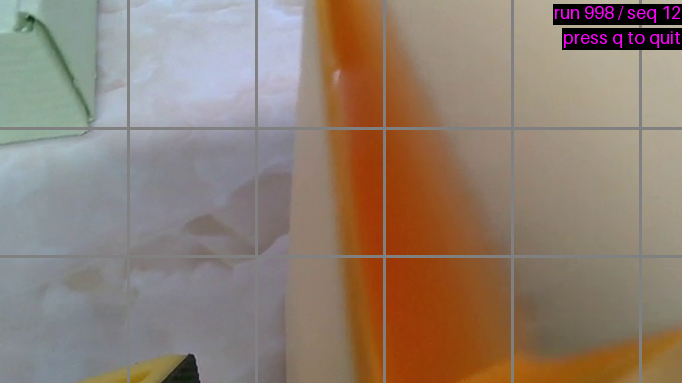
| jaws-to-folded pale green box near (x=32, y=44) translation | left 3.2 in, up 2.4 in, forward 2.2 in |
